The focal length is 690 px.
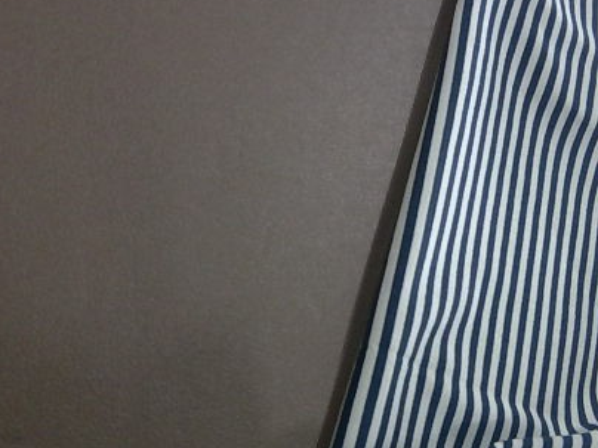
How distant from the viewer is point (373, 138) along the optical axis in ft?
0.700

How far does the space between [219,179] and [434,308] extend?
7.5 cm

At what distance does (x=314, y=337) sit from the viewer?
188 millimetres

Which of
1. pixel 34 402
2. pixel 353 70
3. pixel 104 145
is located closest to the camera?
pixel 34 402

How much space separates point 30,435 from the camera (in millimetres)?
153

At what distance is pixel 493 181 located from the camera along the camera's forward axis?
9.08 inches

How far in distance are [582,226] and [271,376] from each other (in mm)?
135

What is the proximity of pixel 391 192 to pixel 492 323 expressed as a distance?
0.054 metres

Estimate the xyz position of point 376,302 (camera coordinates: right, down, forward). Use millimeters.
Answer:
(23, 23, 200)

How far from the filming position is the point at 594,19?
27.6cm

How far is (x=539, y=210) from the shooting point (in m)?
0.237

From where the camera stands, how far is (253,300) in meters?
0.183

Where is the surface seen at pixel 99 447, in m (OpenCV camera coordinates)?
(-0.045, 0.050, 0.158)

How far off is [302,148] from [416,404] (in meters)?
0.081

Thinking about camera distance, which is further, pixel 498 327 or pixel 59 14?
pixel 498 327

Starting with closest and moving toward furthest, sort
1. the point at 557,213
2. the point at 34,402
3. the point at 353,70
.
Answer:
the point at 34,402, the point at 353,70, the point at 557,213

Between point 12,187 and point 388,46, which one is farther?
point 388,46

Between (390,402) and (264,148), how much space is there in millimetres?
80

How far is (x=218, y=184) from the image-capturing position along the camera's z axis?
0.186 meters

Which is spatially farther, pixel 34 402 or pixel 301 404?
pixel 301 404

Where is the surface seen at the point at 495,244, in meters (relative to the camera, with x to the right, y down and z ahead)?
(0.065, 0.007, 0.224)

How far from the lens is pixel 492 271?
22.1cm

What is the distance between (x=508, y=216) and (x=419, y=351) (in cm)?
6.2
